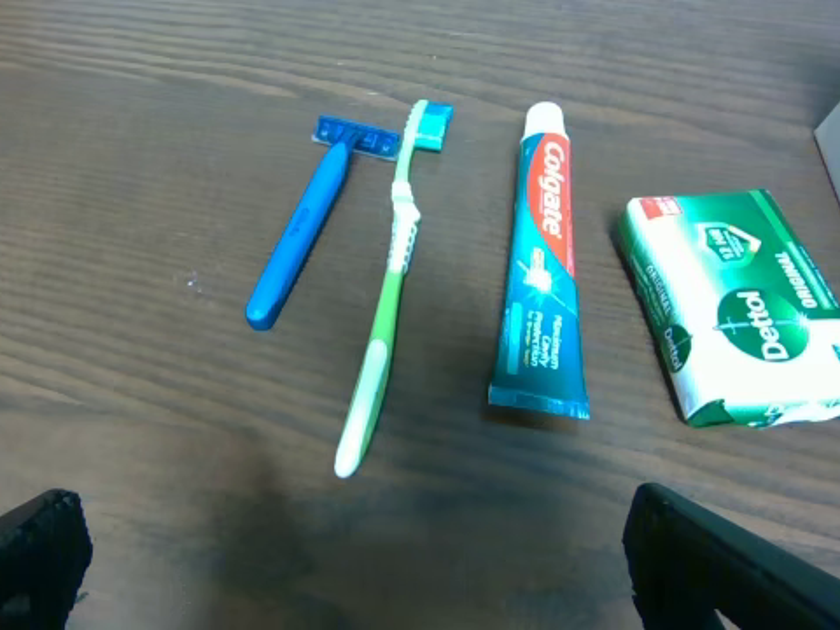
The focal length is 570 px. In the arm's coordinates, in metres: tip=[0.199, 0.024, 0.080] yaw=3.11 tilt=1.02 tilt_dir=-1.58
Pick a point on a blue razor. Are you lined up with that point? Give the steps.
Blue razor: at (350, 139)
Spot straight below the gripper: (343, 589)
Error right in the image ≈ 0.002 m
Error up in the image ≈ 0.189 m
Image right, in the arm's axes = (cos(yaw), sin(yaw)) = (cos(3.11), sin(3.11)) = (-1.000, 0.032)
Image up, in the arm's axes = (-sin(yaw), cos(yaw)) = (-0.032, -1.000)
Move = error right * image right + error up * image up = 0.002 * (-1.000, 0.032) + 0.189 * (-0.032, -1.000) = (-0.008, -0.189) m
Goal = tip + move = (0.199, 0.024) + (-0.008, -0.189) = (0.191, -0.165) m
Length of the move = sqrt((-0.008)^2 + (-0.189)^2) = 0.189 m
Lined up (within 0.02 m)? 0.189 >= 0.02, so no
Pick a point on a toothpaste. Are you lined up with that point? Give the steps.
Toothpaste: at (538, 384)
Spot straight below the gripper: (343, 589)
Error right in the image ≈ 0.067 m
Error up in the image ≈ 0.064 m
Image right, in the arm's axes = (cos(yaw), sin(yaw)) = (cos(3.11), sin(3.11)) = (-1.000, 0.032)
Image up, in the arm's axes = (-sin(yaw), cos(yaw)) = (-0.032, -1.000)
Move = error right * image right + error up * image up = 0.067 * (-1.000, 0.032) + 0.064 * (-0.032, -1.000) = (-0.069, -0.062) m
Goal = tip + move = (0.199, 0.024) + (-0.069, -0.062) = (0.130, -0.038) m
Length of the move = sqrt((-0.069)^2 + (-0.062)^2) = 0.093 m
Lined up (within 0.02 m)? 0.093 >= 0.02, so no
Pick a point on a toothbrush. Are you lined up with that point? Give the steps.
Toothbrush: at (429, 119)
Spot straight below the gripper: (343, 589)
Error right in the image ≈ 0.039 m
Error up in the image ≈ 0.198 m
Image right, in the arm's axes = (cos(yaw), sin(yaw)) = (cos(3.11), sin(3.11)) = (-1.000, 0.032)
Image up, in the arm's axes = (-sin(yaw), cos(yaw)) = (-0.032, -1.000)
Move = error right * image right + error up * image up = 0.039 * (-1.000, 0.032) + 0.198 * (-0.032, -1.000) = (-0.045, -0.197) m
Goal = tip + move = (0.199, 0.024) + (-0.045, -0.197) = (0.154, -0.173) m
Length of the move = sqrt((-0.045)^2 + (-0.197)^2) = 0.202 m
Lined up (within 0.02 m)? 0.202 >= 0.02, so no
